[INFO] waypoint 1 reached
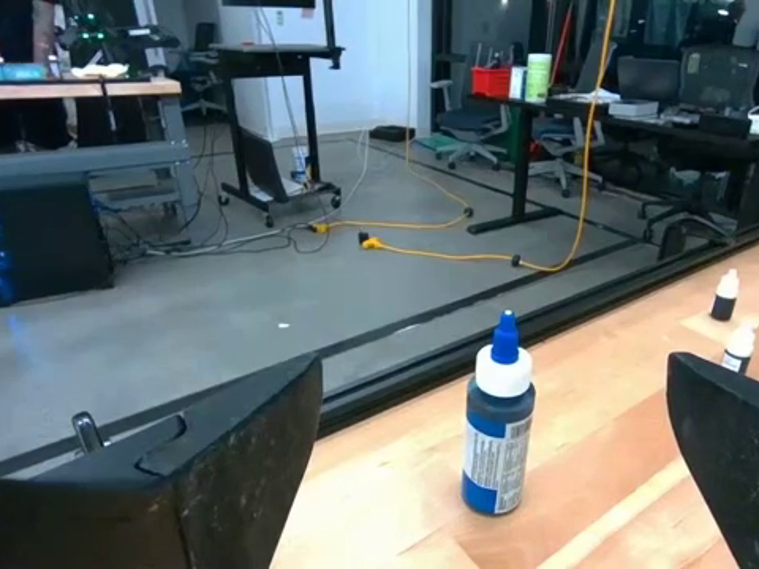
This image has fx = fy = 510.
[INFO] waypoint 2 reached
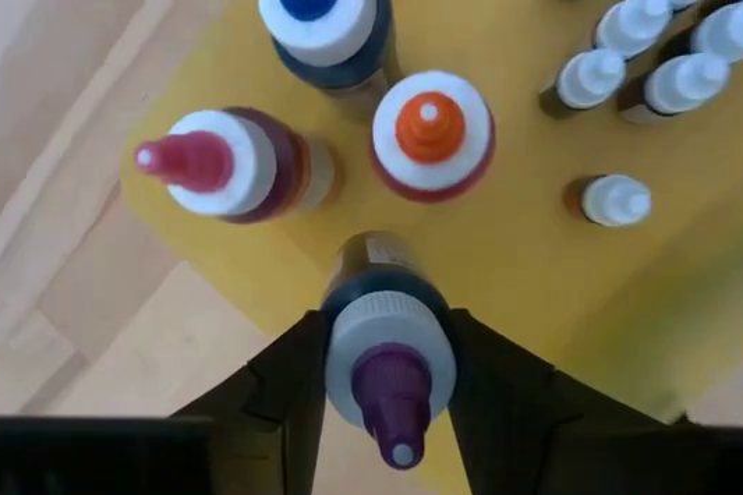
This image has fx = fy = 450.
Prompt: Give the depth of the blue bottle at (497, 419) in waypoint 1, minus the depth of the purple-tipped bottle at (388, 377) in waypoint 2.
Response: 16.7 centimetres.

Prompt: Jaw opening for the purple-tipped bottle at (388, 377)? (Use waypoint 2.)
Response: 1.3 centimetres.

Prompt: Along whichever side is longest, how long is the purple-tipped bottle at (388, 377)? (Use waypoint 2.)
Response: 2.2 centimetres.

